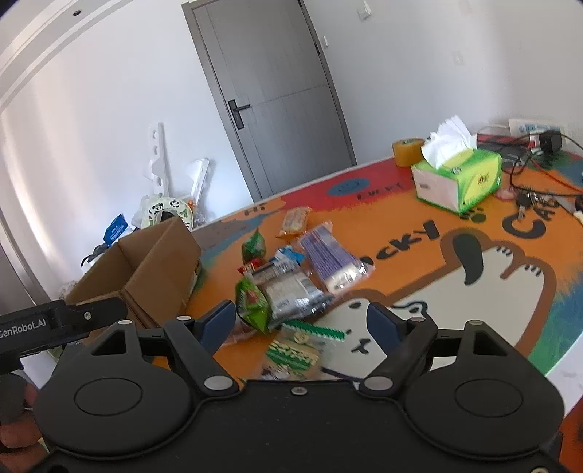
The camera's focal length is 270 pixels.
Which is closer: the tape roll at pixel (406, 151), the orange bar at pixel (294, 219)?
the orange bar

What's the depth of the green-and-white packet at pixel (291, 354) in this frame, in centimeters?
21.1 cm

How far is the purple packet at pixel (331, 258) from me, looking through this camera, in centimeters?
30.3 cm

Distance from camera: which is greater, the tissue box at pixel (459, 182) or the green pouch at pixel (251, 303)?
the tissue box

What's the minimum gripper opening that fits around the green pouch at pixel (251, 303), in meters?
0.045 m

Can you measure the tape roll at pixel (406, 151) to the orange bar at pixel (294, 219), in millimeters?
320 mm

